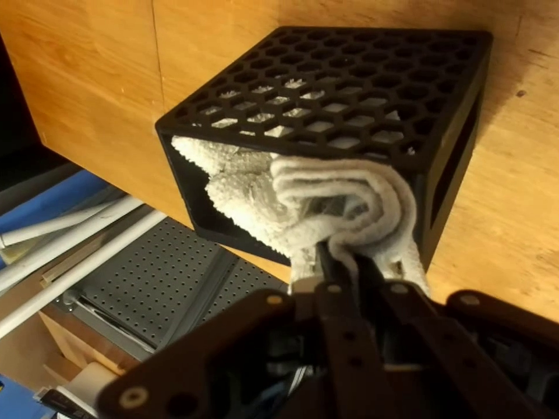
Depth-wise, which is further back, point (x=46, y=373) or point (x=103, y=113)?
=> Point (x=46, y=373)
What depth would a depth sensor at the camera report for point (x=110, y=71) (cm)? Roughly is fine. Spell it out.
=> Forty-two centimetres
How far back from the lens is point (x=78, y=344) (cm)? Roughly is fine. Spell it out.
=> One hundred six centimetres
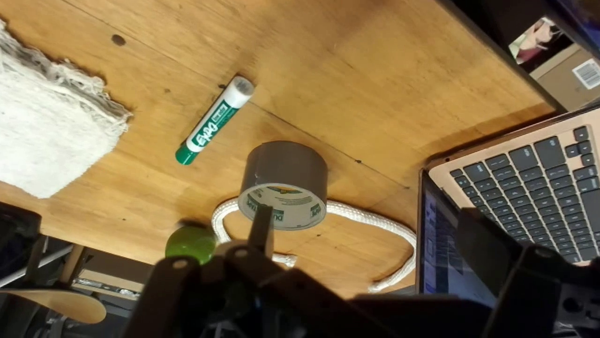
Depth-wise, which is further back, the rose-gold laptop at (x=529, y=190) or the slim white-and-green plastic marker at (x=213, y=121)?
=> The rose-gold laptop
What depth would a depth sensor at the camera report for the light-brown wooden table at (x=374, y=70) (cm)? Roughly is fine. Spell it out.
=> Twenty-four centimetres
How far back from the lens is point (x=345, y=134) (cm)? Roughly is fine. Spell it out.
=> Thirty centimetres
